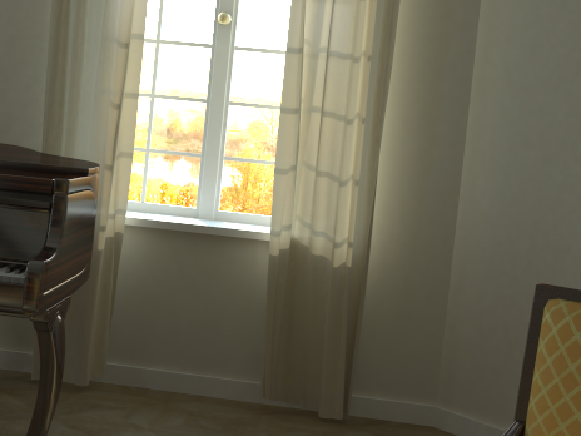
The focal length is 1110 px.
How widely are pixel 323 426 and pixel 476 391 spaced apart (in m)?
0.74

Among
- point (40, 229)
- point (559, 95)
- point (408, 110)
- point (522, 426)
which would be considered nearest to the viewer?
point (522, 426)

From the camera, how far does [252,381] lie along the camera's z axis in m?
5.62

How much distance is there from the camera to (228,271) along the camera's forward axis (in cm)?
558

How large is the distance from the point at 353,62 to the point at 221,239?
111cm

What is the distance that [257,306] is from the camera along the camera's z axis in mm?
5589

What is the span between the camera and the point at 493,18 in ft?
17.6

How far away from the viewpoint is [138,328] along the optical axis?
18.5ft

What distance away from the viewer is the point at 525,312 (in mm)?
5217

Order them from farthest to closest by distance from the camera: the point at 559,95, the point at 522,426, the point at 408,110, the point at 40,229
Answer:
1. the point at 408,110
2. the point at 559,95
3. the point at 40,229
4. the point at 522,426

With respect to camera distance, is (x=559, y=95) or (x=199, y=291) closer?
(x=559, y=95)

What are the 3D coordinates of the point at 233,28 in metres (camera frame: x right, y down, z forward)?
(-0.30, -0.99, 5.78)

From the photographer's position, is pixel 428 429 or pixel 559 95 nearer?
pixel 559 95

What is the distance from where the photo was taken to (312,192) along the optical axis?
5.40 m

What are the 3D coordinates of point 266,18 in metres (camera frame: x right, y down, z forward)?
(-0.13, -1.04, 5.78)

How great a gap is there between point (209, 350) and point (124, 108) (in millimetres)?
1291

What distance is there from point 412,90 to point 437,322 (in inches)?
44.7

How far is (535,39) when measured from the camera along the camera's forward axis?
5191 millimetres

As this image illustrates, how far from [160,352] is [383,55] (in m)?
1.85

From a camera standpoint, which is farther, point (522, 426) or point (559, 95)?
point (559, 95)

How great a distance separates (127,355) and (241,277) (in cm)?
71

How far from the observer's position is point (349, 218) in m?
5.33

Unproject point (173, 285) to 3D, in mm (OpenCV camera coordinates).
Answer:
(-592, 339, 5600)
